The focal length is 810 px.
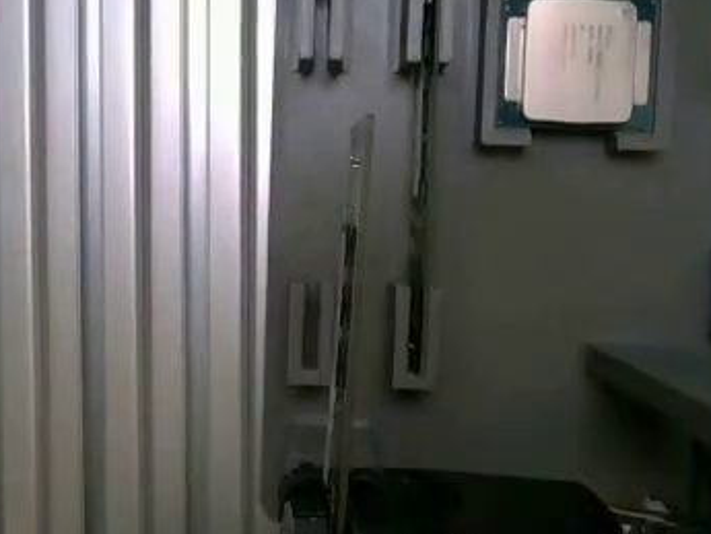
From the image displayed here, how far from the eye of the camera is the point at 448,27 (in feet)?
0.864

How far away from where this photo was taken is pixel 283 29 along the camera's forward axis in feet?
0.928

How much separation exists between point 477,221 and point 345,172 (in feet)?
0.162

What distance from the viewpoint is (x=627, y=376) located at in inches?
10.43

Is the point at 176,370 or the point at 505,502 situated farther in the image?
the point at 176,370

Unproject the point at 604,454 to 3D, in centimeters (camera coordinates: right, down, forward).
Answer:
(8.8, 6.7, 30.0)

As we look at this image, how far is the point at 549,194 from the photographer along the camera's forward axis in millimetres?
293

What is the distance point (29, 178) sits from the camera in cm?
29.0

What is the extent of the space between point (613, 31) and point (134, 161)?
0.171 metres

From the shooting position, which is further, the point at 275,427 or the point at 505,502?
the point at 275,427

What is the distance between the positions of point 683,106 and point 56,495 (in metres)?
0.269

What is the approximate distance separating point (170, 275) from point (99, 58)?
0.276ft

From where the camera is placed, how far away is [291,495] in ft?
0.486

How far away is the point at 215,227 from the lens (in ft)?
0.973

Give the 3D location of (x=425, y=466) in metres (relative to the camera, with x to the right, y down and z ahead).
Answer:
(0.024, 0.072, 0.295)

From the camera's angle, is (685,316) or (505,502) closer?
(505,502)

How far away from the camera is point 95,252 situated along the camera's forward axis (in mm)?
295

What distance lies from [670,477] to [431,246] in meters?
0.119

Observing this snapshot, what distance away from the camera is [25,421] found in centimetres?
29.6

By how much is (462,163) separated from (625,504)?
13.2 centimetres

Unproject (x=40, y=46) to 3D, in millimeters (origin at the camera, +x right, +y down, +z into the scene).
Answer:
(-116, -82, 288)
